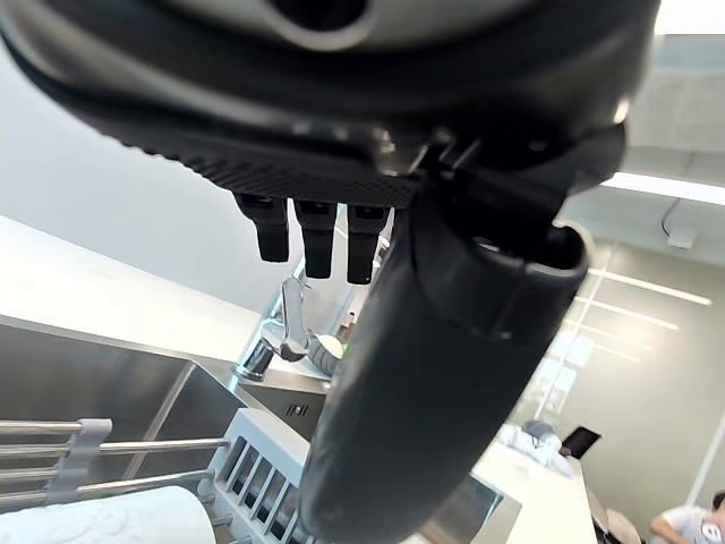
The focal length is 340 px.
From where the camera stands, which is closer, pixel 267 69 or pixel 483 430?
pixel 267 69

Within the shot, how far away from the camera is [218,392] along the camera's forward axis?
46.6cm

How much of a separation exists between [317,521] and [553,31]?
0.105 meters

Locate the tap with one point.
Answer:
[289, 341]

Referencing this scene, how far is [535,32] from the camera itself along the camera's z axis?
0.131ft

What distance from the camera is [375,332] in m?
0.066

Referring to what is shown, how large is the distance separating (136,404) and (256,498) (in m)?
0.204

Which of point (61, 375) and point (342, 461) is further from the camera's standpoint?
point (61, 375)

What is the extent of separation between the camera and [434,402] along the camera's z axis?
0.211 feet

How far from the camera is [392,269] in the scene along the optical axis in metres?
0.065

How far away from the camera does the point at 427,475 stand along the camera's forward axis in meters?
0.070

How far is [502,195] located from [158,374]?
506mm

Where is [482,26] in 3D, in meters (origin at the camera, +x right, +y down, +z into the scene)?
(0.012, -0.030, 0.040)

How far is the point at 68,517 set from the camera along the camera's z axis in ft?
0.556

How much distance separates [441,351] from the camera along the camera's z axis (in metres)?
0.061

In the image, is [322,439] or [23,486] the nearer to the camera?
[322,439]

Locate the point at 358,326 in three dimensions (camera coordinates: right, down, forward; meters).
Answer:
(-0.004, 0.009, 0.074)

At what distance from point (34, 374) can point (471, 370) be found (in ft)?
1.505
